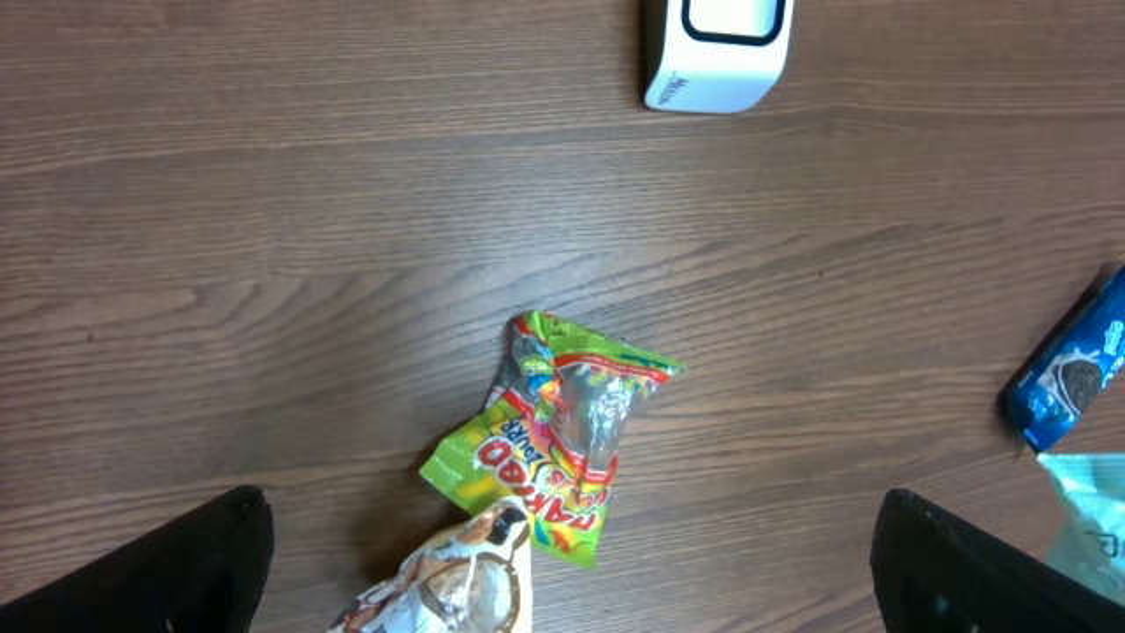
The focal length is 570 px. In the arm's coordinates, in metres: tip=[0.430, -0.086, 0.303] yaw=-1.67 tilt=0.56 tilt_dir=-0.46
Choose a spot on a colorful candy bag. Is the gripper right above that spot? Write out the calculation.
Colorful candy bag: at (533, 451)
Going straight down, the gripper lands at: (469, 394)
Error right in the picture ≈ 0.039 m
Error up in the picture ≈ -0.034 m
Picture right, in the arm's axes = (cos(yaw), sin(yaw)) = (cos(-1.67), sin(-1.67)) = (-0.099, -0.995)
Picture up, in the arm's axes = (-sin(yaw), cos(yaw)) = (0.995, -0.099)
Move = error right × picture right + error up × picture up = 0.039 × (-0.099, -0.995) + (-0.034) × (0.995, -0.099) = (-0.038, -0.035) m
New position = tip + move = (0.430, -0.086) + (-0.038, -0.035) = (0.392, -0.121) m
Length of the move = √((-0.038)² + (-0.035)²) = 0.052 m
Lined up (within 0.02 m)? 0.052 ≥ 0.02, so no
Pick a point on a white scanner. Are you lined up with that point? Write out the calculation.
White scanner: at (716, 44)
Going straight down, the gripper lands at: (469, 394)
Error right in the picture ≈ 0.152 m
Error up in the picture ≈ 0.231 m
Picture right, in the arm's axes = (cos(yaw), sin(yaw)) = (cos(-1.67), sin(-1.67)) = (-0.099, -0.995)
Picture up, in the arm's axes = (-sin(yaw), cos(yaw)) = (0.995, -0.099)
Move = error right × picture right + error up × picture up = 0.152 × (-0.099, -0.995) + 0.231 × (0.995, -0.099) = (0.215, -0.174) m
New position = tip + move = (0.430, -0.086) + (0.215, -0.174) = (0.645, -0.260) m
Length of the move = √(0.215² + (-0.174)²) = 0.277 m
Lined up (within 0.02 m)? 0.277 ≥ 0.02, so no
